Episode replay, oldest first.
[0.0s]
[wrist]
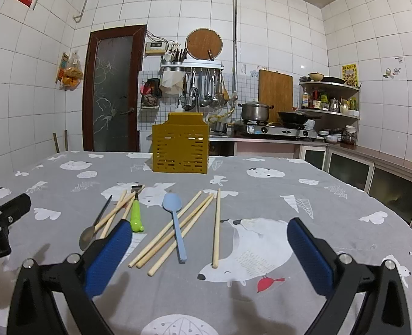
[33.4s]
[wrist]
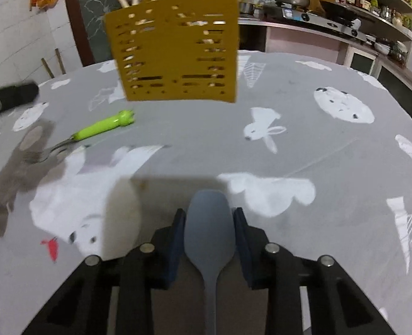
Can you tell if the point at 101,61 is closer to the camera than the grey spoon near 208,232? nope
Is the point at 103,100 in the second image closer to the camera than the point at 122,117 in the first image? yep
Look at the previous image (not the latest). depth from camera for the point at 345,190 roughly 37 cm
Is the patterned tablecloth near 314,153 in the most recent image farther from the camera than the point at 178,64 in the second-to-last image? nope
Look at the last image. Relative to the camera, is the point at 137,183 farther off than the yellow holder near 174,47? nope
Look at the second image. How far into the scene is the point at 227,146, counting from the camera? roughly 17 cm
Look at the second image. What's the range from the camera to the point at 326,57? roughly 86 cm
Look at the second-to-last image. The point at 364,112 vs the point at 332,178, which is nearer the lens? the point at 332,178
